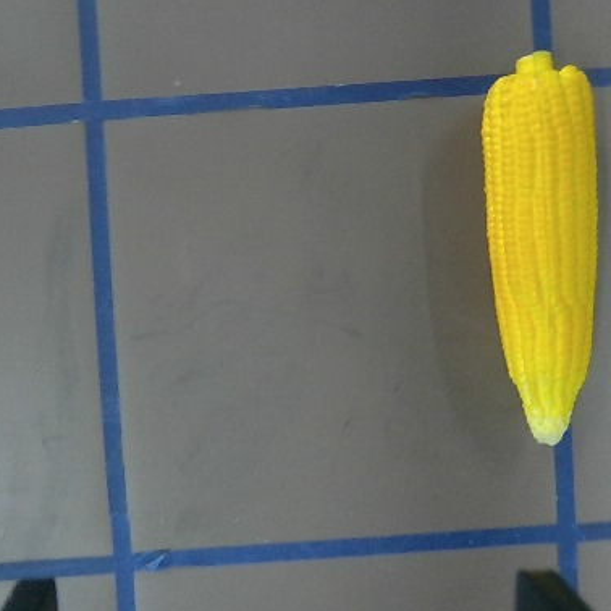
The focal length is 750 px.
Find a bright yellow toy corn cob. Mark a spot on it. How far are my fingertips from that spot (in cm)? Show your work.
Where the fingertips would meet: at (281, 590), depth ≈ 16.0 cm
Bright yellow toy corn cob: at (537, 125), depth ≈ 34.5 cm
Ahead = object depth - fingertip depth = 34.5 - 16.0 = 18.5 cm
Right of the fingertips ≈ 13.1 cm
Down from the fingertips ≈ -14.7 cm
Distance = √(ahead² + right² + down²) = √(18.5² + 13.1² + (-14.7)²) = 27.0 cm
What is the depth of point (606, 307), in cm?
39.5
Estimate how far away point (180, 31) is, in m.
0.388
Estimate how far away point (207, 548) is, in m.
0.400
